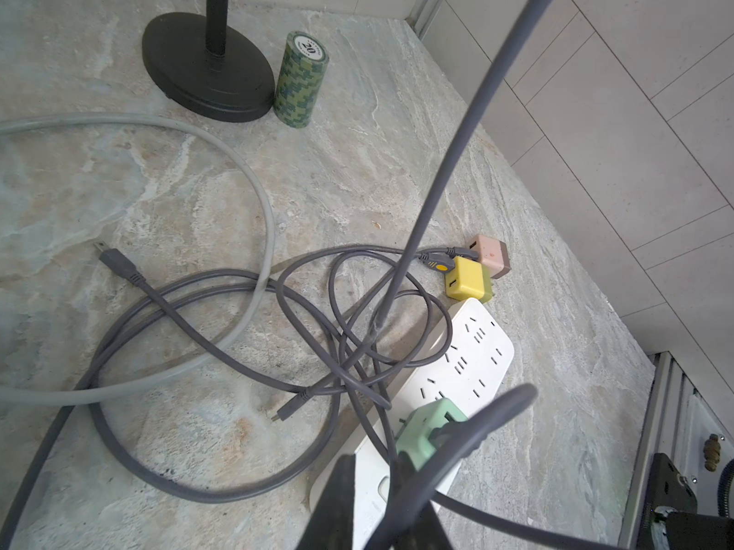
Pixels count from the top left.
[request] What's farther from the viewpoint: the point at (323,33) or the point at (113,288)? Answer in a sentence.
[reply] The point at (323,33), it's more distant.
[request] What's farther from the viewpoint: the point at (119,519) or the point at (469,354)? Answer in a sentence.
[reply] The point at (469,354), it's more distant.
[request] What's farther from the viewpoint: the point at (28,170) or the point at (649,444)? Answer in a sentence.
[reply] The point at (649,444), it's more distant.
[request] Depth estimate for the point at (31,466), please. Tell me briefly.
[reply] Around 15 cm.
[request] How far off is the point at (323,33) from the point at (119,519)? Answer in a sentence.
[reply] The distance is about 51 cm.
